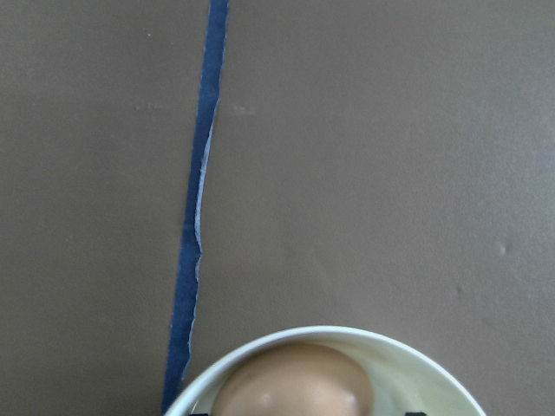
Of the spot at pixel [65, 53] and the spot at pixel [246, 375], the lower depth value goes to the spot at pixel [246, 375].
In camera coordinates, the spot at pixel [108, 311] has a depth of 17.7 cm.
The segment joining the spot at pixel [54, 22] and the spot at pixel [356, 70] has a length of 15.1 cm.
